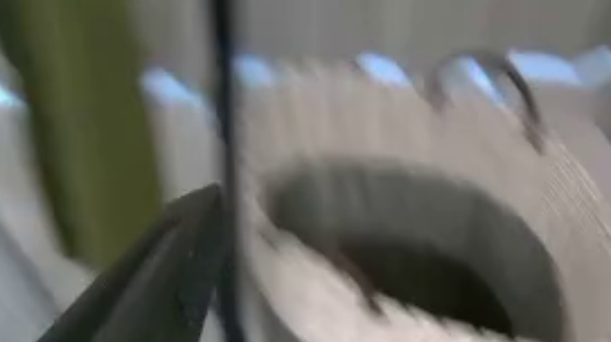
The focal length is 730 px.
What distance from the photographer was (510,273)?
0.992 metres

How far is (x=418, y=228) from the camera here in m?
1.075

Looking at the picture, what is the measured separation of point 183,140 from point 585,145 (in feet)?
2.824

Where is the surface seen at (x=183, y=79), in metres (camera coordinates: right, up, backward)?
(-0.236, 0.185, -1.578)

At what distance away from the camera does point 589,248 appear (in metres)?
0.803

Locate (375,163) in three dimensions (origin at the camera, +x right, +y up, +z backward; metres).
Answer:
(0.101, 0.012, -1.022)

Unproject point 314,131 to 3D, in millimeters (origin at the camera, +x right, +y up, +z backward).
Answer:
(17, 53, -1009)

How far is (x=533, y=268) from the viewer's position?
94.2 cm

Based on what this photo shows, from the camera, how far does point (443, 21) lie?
156.7cm

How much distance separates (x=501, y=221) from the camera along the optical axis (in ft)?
3.195

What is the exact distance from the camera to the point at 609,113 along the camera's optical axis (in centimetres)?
160.2

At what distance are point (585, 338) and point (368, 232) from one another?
0.408 metres

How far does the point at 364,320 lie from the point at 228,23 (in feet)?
1.046

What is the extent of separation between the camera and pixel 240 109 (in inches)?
32.23

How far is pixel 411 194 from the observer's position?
103.9cm

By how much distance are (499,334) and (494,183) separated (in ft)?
0.791

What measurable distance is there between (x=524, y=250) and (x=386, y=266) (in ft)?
0.807
